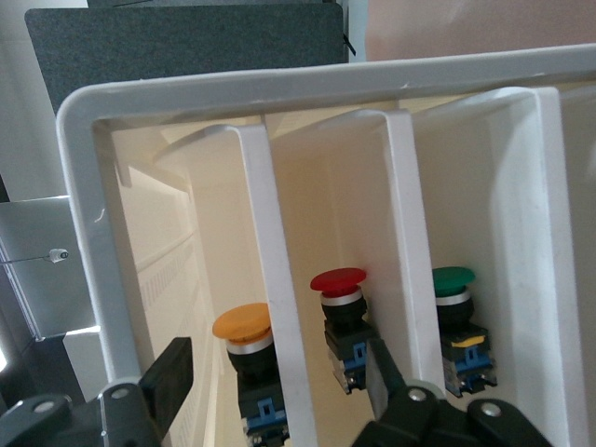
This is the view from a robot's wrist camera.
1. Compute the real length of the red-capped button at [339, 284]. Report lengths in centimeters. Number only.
3.7
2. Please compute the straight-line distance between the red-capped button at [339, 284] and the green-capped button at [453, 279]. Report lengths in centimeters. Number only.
7.5
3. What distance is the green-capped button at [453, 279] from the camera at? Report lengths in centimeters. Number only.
23.4
